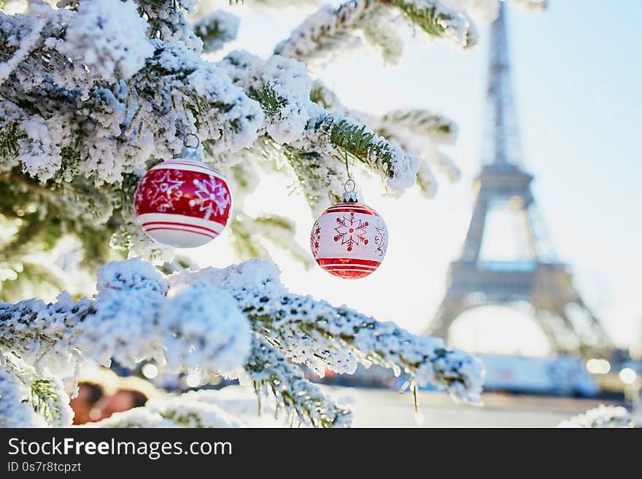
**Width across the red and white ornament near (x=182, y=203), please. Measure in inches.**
2.4 in

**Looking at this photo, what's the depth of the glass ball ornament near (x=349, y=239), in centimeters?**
63.5 cm

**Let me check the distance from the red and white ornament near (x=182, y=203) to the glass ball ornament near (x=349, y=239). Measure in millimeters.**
161 mm

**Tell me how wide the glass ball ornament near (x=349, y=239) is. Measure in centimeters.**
5.9 cm

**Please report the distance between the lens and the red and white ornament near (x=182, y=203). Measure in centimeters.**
51.7 cm

